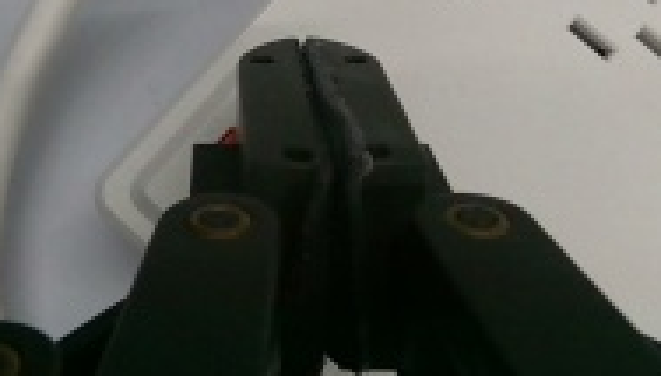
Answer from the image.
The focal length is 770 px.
Input: Is the point at (79, 149) nearer to the point the photo was taken from than the point at (564, 328)?
Output: No.
Input: Looking at this photo, is the point at (553, 226) or the point at (413, 191) farther from where the picture was taken?
Output: My answer is the point at (553, 226).
Input: what depth is the point at (79, 254) at
Output: It's about 13.3cm away.
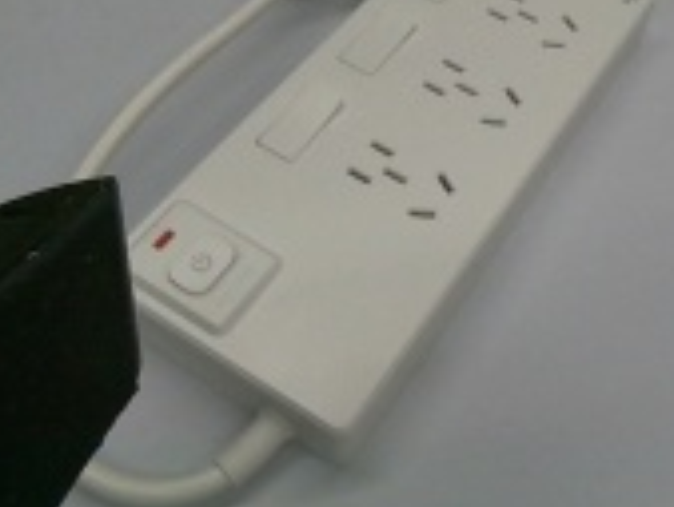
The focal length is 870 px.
Input: Is the point at (604, 25) nearer to the point the photo was taken from than the point at (628, 393)?
Output: No.
Input: Looking at this photo, is the point at (157, 161) or the point at (149, 341) farther from where the picture was taken?
Output: My answer is the point at (157, 161).
Input: what depth is the point at (644, 345) at
Output: It's about 26.4cm away.
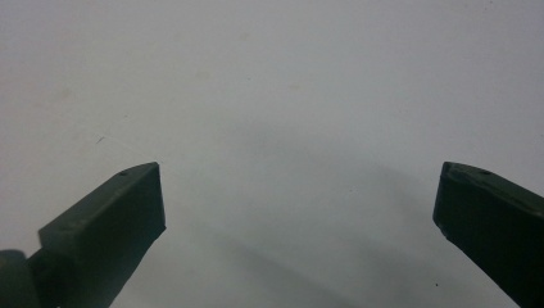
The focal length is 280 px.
Input: Is the point at (294, 149) nearer to the point the photo was taken from than the point at (186, 22)?
Output: Yes.
Input: Looking at this photo, is the point at (202, 163) or the point at (258, 64) farther from where the picture was taken?
Output: My answer is the point at (258, 64).
Input: what depth is the point at (530, 72) at
Output: It's about 15.9cm away.
